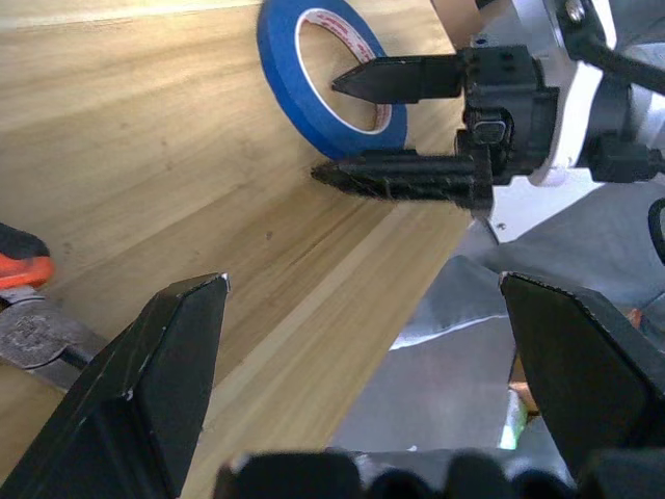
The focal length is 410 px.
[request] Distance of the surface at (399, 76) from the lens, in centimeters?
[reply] Approximately 23.1cm.
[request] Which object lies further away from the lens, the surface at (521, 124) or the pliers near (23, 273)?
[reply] The surface at (521, 124) is farther.
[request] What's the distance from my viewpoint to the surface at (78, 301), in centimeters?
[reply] Roughly 12.1cm.
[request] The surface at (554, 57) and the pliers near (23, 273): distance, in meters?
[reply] approx 0.212m
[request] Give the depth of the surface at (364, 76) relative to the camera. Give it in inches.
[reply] Close to 9.2in.
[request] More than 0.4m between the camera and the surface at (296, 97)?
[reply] No.
